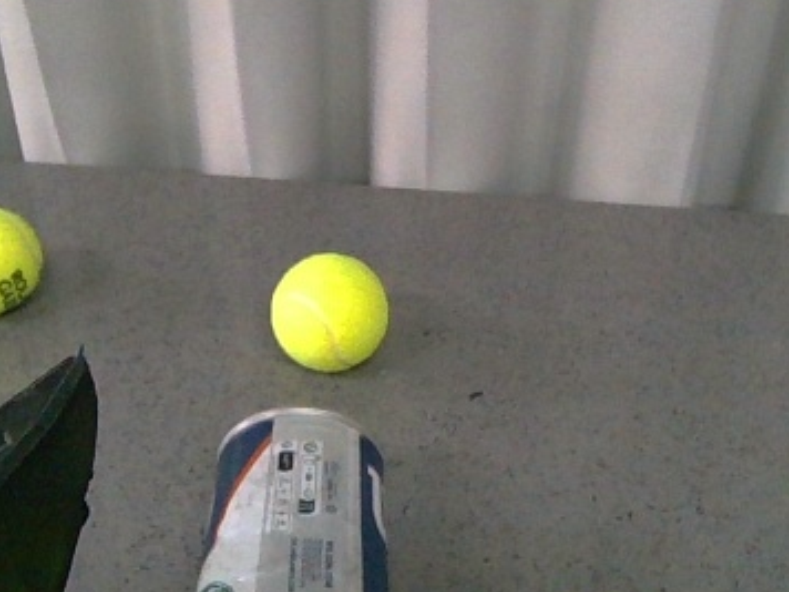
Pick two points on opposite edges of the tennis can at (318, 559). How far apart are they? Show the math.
Physical span ≈ 7.0 cm
Edge pixels: (205, 559), (386, 559)
Apparent span = 386 − 205 = 181 px
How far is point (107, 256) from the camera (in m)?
0.623
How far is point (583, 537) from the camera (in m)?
0.419
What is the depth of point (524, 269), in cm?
61.6
